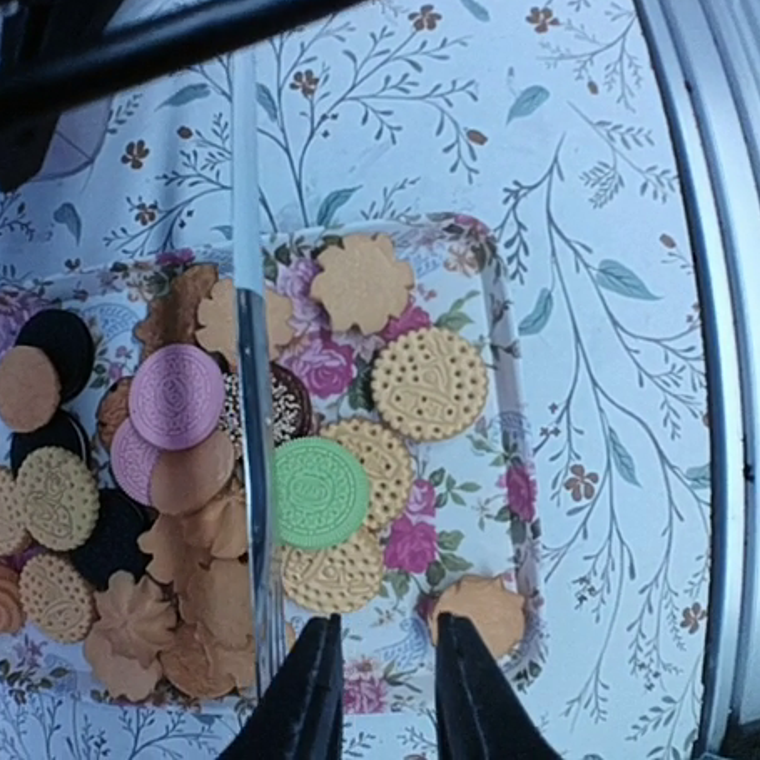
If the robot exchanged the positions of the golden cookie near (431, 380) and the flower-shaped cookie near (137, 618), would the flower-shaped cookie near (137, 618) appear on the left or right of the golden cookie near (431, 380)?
Right.
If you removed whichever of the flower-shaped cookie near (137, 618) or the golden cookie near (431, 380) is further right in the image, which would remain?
The flower-shaped cookie.
